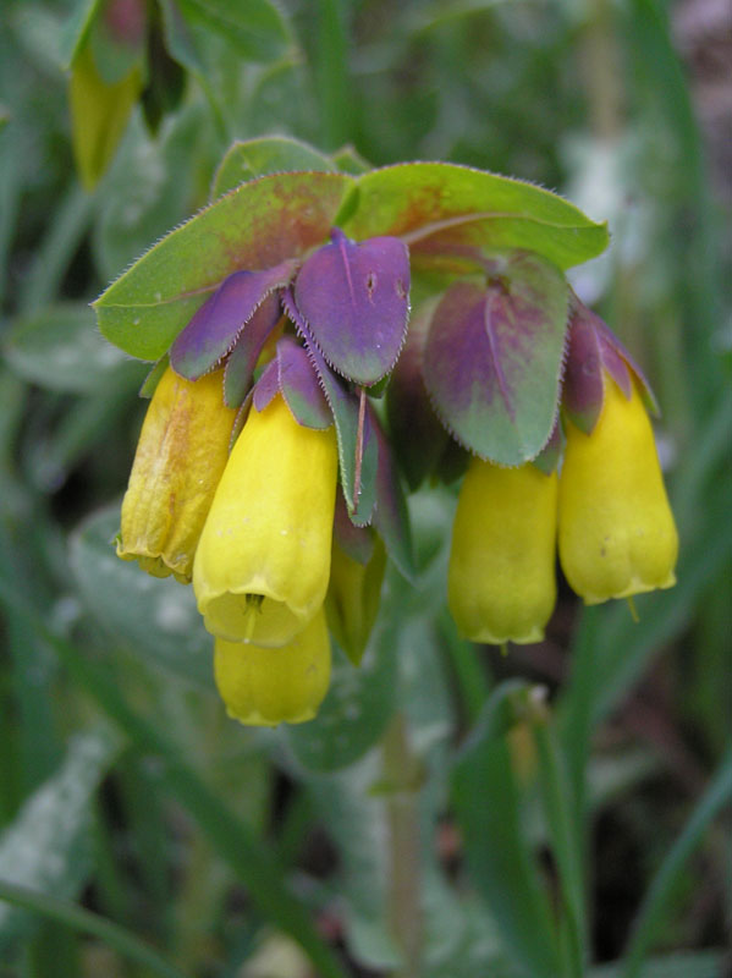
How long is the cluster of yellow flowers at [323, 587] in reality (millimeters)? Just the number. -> 39
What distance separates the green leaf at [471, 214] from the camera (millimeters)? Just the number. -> 119
